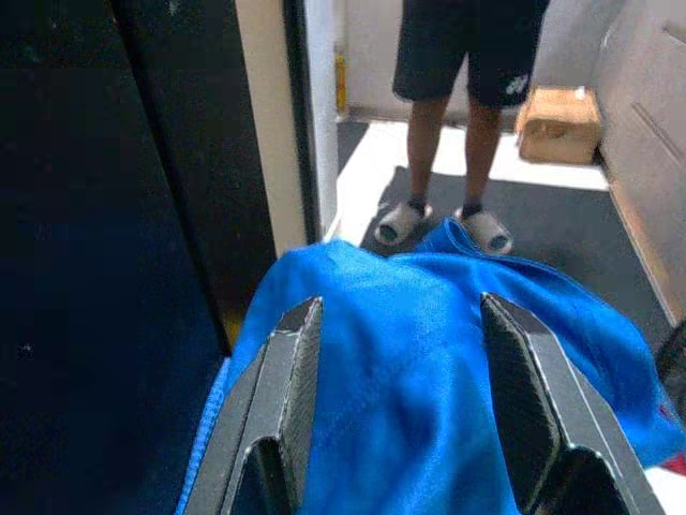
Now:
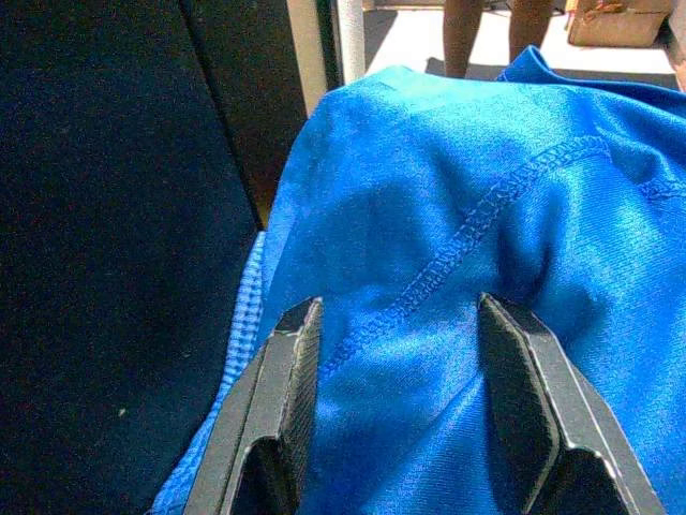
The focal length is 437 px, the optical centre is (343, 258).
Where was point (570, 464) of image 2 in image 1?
on the gripper
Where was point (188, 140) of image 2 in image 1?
[175, 291]
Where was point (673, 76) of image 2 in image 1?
[608, 192]
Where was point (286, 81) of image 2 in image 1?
[257, 225]
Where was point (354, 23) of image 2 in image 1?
[327, 140]
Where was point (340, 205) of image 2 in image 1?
hidden
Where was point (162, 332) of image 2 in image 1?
[140, 448]
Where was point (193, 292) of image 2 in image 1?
[168, 412]
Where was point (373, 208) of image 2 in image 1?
hidden
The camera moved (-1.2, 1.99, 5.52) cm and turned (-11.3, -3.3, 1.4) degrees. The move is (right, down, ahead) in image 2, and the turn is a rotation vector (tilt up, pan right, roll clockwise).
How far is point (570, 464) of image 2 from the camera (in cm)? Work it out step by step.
Match in image 1: it moves with the camera, so can't triangulate
Estimated depth ~ 6.6 cm
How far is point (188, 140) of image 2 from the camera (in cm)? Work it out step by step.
Match in image 1: (175, 291)
Lens distortion: small
Without the rotation = (175, 291) rotated by (11.3, 3.3, -1.4) degrees = (203, 208)
Shift in y = 208 - 140 = 68 px
Pixels from centre = 208 - 258 = -50 px
Depth = (focal length * move down - pixels from centre * move ahead) / shift = (437 * 1.99 - (-50) * 5.52) / 68 = (869.63 - (-276)) / 68 = 1145.63 / 68 = 16.8 cm
